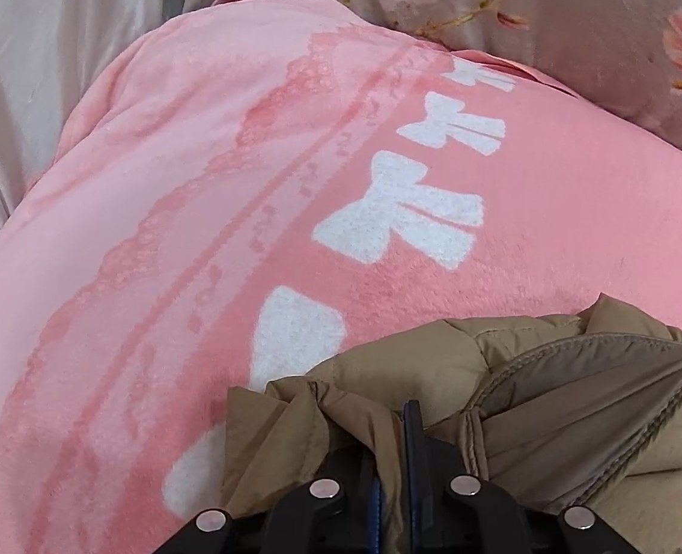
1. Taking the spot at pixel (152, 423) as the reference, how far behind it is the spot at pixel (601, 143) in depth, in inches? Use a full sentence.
Taking the spot at pixel (152, 423) as the reference, the spot at pixel (601, 143) is farther away by 6.8 inches.
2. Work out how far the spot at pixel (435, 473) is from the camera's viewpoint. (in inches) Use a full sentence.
The range from the camera to the spot at pixel (435, 473) is 3.0 inches.
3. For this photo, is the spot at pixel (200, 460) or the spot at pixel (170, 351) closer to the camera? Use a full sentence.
Of the spot at pixel (200, 460) and the spot at pixel (170, 351), the camera is closer to the spot at pixel (200, 460).
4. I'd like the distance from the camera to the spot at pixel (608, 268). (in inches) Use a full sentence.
In this image, the depth of the spot at pixel (608, 268) is roughly 7.8 inches.
